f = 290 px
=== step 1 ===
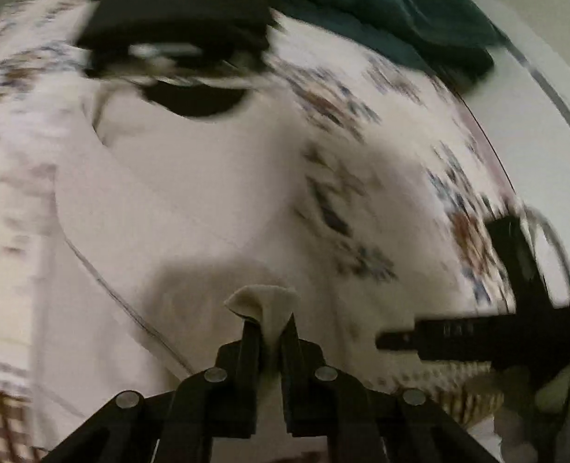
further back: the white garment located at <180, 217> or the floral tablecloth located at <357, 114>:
the floral tablecloth
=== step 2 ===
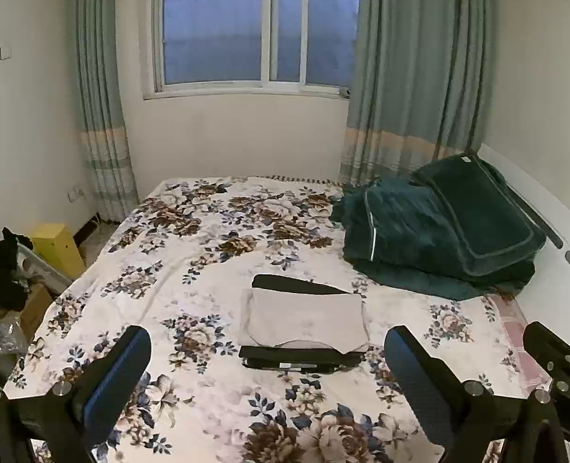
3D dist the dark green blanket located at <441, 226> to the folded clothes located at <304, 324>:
0.658 m
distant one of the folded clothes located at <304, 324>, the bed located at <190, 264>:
the bed
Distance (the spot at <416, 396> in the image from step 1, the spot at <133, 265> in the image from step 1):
0.248 m
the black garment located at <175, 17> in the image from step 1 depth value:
0.266 m
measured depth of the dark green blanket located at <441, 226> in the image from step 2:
0.939 m
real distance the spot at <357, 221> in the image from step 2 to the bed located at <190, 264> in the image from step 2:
0.638 m
